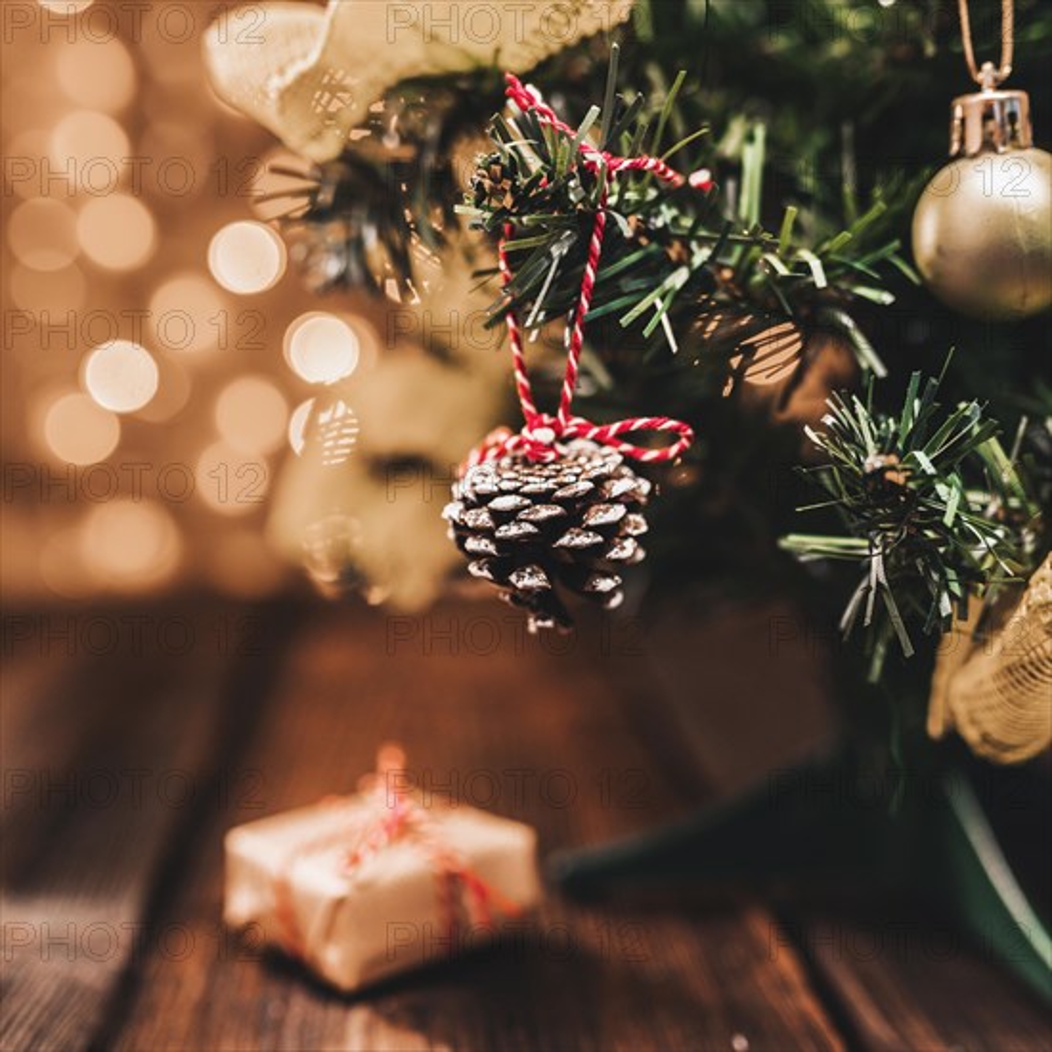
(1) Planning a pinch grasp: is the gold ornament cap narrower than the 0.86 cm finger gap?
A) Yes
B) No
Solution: B
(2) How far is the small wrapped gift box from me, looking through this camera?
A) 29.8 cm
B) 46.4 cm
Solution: B
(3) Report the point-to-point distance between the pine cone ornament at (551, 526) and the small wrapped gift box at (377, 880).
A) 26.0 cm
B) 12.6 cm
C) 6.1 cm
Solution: B
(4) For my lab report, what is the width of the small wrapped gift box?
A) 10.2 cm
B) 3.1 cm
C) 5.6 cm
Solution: C
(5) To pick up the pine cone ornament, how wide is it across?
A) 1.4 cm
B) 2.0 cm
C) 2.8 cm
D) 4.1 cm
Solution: D
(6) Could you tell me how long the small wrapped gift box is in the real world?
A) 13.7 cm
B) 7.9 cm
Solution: B
